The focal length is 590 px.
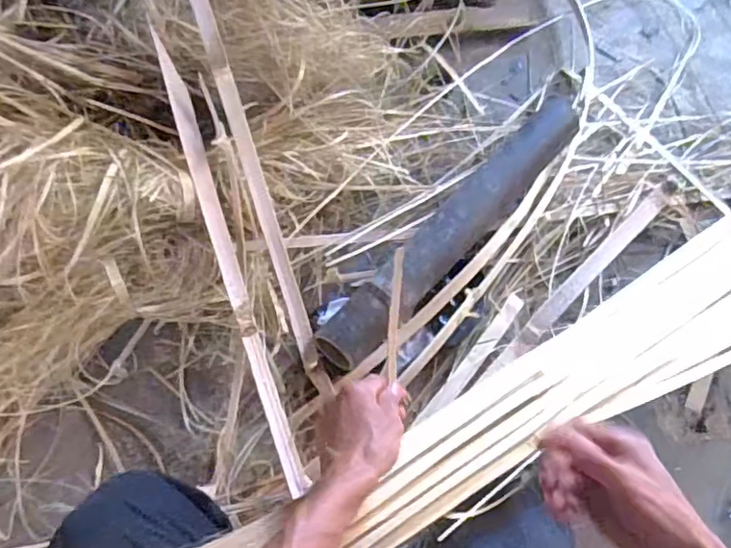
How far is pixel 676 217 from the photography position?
821mm

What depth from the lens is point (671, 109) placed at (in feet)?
3.051

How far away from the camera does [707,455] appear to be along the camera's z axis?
686mm

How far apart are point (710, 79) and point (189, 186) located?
863mm

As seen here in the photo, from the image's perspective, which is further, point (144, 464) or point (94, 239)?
point (144, 464)

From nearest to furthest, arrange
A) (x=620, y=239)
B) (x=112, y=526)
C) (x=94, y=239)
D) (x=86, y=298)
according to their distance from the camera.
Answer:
(x=112, y=526)
(x=94, y=239)
(x=86, y=298)
(x=620, y=239)

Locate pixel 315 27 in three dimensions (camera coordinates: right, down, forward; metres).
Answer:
(-0.060, -0.306, 0.750)

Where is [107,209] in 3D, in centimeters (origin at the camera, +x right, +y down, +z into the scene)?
(-26.3, -6.6, 63.9)

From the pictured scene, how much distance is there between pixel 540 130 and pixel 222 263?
1.480 feet

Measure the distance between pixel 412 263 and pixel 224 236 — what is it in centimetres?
22.1

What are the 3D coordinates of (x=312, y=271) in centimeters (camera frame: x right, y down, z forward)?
(-6.9, -0.3, 79.7)

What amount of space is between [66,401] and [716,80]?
3.610 feet

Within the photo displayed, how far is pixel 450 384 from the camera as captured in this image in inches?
29.01

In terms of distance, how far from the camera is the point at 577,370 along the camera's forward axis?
22.71 inches

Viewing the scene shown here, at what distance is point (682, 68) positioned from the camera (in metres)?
0.972

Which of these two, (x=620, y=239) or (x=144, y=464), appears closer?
(x=144, y=464)

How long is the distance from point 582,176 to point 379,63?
1.098ft

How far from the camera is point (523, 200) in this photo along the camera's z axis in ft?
2.615

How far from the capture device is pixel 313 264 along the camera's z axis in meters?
0.796

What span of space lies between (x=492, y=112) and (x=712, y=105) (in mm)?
367

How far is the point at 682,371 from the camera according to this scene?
0.662 m

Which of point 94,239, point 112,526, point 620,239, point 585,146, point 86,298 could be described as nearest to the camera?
point 112,526

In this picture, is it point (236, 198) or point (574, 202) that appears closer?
point (236, 198)
